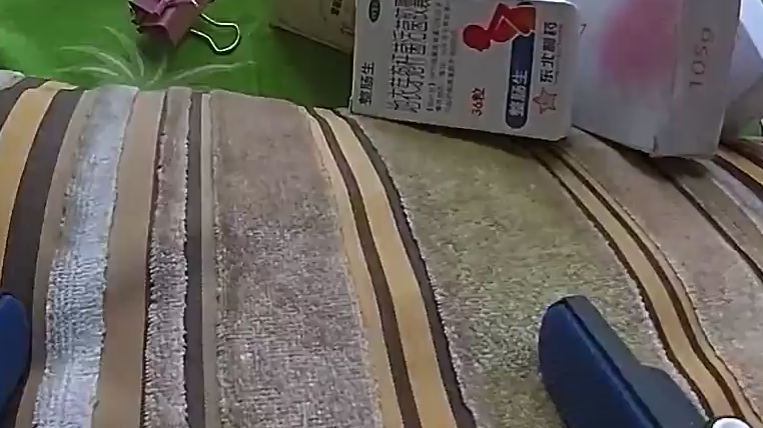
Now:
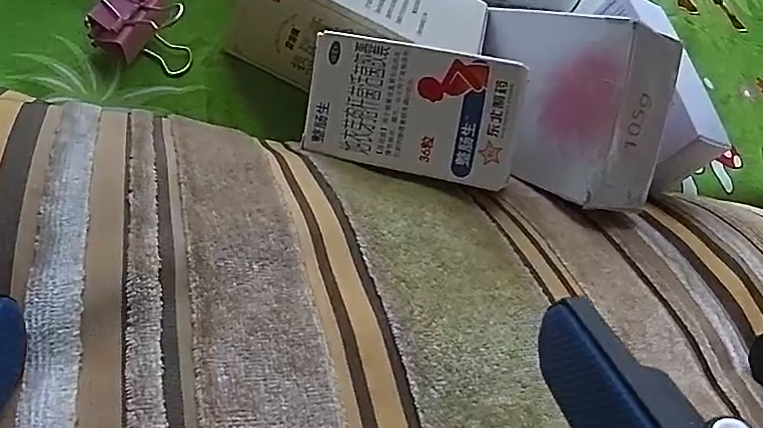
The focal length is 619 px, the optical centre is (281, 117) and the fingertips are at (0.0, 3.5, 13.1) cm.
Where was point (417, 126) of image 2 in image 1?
[466, 78]
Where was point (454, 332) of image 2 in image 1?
[504, 298]
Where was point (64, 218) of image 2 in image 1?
[90, 198]
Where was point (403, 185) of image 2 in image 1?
[454, 143]
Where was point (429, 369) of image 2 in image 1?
[474, 340]
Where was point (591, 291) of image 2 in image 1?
[663, 244]
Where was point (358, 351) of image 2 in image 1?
[397, 321]
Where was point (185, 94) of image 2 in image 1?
[234, 70]
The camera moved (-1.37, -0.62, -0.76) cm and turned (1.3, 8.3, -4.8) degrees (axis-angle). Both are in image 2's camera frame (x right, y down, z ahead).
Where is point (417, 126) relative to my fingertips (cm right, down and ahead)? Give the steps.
In image 1: (466, 78)
Lens distortion: small
Without the rotation = (466, 78) rotated by (-1.3, -8.3, 4.8) degrees = (374, 105)
Parallax in x = 374 - 417 = -43 px
Pixels from centre = 374 - 281 = 93 px
Depth = (focal length * move right - pixels from centre * move ahead) / parallax = (619 * (-1.37) - 93 * (-0.76)) / (-43) = (-848.03 - (-70.68)) / (-43) = -777.35 / (-43) = 18.1 cm
Right of the camera = (x - centre x) * depth / focal length = (417 - 281) * 18.1 / 619 = 4.0 cm
Down from the camera = (y - centre y) * depth / focal length = (126 - 117) * 18.1 / 619 = 0.3 cm
Offset = (right, down, depth) - fingertips = (4.0, 0.3, 18.1) - (0.0, 3.5, 13.1) = (4.0, -3.2, 5.0) cm
Between the fingers? no
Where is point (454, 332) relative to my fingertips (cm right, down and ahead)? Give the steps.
In image 1: (504, 298)
Lens distortion: significant, but it mostly cancels in the depth
Without the rotation = (504, 298) rotated by (-1.3, -8.3, 4.8) degrees = (393, 320)
Parallax in x = 393 - 454 = -61 px
Pixels from centre = 393 - 281 = 112 px
Depth = (focal length * move right - pixels from centre * move ahead) / parallax = (619 * (-1.37) - 112 * (-0.76)) / (-61) = (-848.03 - (-85.12)) / (-61) = -762.91 / (-61) = 12.5 cm
Right of the camera ~ 3.8 cm
Down from the camera ~ 4.7 cm
Offset = (right, down, depth) - fingertips = (3.8, 4.7, 12.5) - (0.0, 3.5, 13.1) = (3.8, 1.2, -0.6) cm
Between the fingers? maybe
